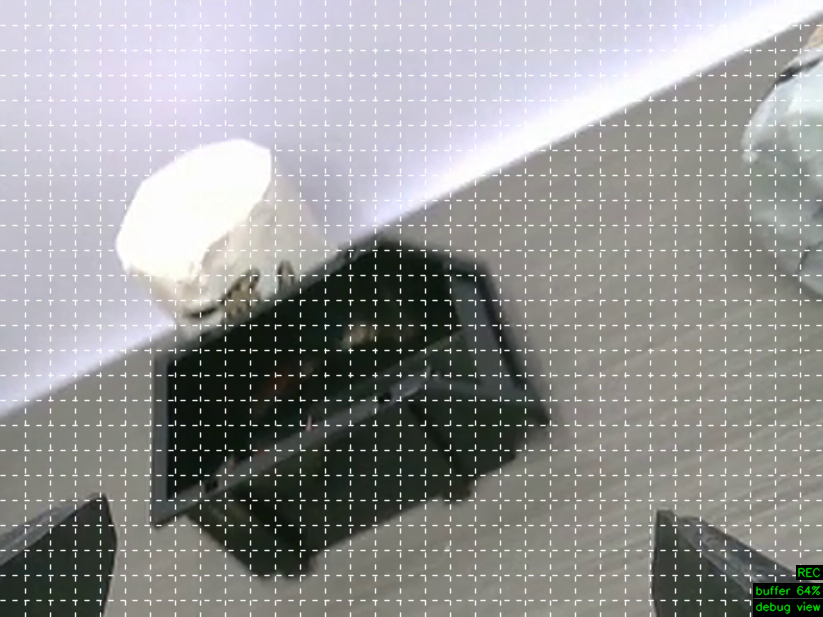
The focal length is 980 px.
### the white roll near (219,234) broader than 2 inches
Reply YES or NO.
YES.

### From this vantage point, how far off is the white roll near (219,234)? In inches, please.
Approximately 20.2 inches.

